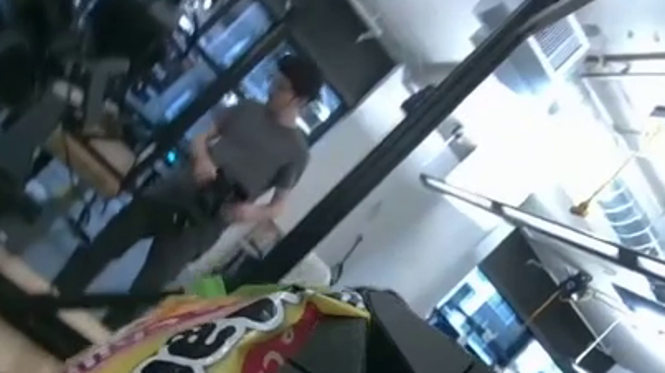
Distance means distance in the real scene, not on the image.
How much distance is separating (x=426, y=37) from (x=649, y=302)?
2680mm

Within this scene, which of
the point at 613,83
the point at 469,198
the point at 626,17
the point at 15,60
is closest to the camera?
the point at 15,60

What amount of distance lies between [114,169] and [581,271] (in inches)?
169.27

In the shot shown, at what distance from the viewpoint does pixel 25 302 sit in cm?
68.4

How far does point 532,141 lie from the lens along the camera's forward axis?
4.017 m

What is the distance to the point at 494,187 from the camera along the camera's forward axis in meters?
4.705

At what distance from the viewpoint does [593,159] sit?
11.128 feet

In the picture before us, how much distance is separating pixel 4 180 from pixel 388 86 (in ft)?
14.621

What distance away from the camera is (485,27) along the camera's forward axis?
3043 mm

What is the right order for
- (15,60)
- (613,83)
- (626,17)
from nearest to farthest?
(15,60) → (626,17) → (613,83)

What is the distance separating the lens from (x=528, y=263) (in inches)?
199.53

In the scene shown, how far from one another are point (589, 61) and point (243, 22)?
102.01 inches

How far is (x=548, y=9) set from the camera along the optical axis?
0.803m

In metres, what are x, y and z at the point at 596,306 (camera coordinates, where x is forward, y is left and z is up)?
(4.932, -2.449, -1.114)

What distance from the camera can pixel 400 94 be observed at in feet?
16.180

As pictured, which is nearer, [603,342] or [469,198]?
[469,198]

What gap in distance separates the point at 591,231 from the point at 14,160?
12.027 feet

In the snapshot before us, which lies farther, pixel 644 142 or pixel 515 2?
pixel 644 142

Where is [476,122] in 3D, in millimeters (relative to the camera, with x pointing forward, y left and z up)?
(4627, -1217, 534)

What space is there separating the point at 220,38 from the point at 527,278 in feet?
11.495

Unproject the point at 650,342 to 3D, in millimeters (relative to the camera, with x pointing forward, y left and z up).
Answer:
(4411, -2659, -1304)

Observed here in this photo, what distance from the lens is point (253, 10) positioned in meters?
4.420

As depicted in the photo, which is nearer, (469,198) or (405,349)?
(405,349)
